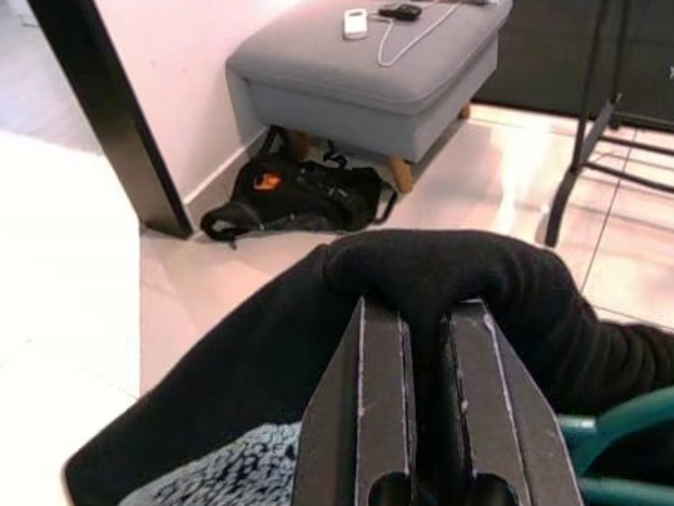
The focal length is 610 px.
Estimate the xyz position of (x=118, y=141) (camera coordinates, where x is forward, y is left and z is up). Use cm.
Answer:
(118.1, 43.9, 22.3)

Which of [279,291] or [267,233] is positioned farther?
[267,233]

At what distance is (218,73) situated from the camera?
124.8 cm

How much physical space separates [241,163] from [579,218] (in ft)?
2.474

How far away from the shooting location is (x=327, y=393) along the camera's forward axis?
0.079 m

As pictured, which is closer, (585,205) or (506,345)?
(506,345)

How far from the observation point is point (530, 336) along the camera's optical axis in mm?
108

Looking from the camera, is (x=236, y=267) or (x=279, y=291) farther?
(x=236, y=267)

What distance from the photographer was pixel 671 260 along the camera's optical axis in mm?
1110

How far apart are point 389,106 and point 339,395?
1.059 meters

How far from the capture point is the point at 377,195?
128.3 centimetres

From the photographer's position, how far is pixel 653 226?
1.177 m

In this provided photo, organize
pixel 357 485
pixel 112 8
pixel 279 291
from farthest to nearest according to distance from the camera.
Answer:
1. pixel 112 8
2. pixel 279 291
3. pixel 357 485

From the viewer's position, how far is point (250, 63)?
4.022 feet

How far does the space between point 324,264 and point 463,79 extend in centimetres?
120.8

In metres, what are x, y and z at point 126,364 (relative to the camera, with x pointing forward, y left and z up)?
(1.126, 0.391, -0.203)

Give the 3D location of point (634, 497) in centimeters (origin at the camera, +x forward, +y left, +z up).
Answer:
(13.1, -6.5, -5.4)

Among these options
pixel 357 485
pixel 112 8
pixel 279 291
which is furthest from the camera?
pixel 112 8

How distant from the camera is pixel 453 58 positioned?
113.9 cm

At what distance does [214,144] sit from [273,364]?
123.6cm

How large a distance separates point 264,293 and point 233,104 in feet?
4.088

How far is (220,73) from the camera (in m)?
1.252

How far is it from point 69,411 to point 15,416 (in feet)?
0.315
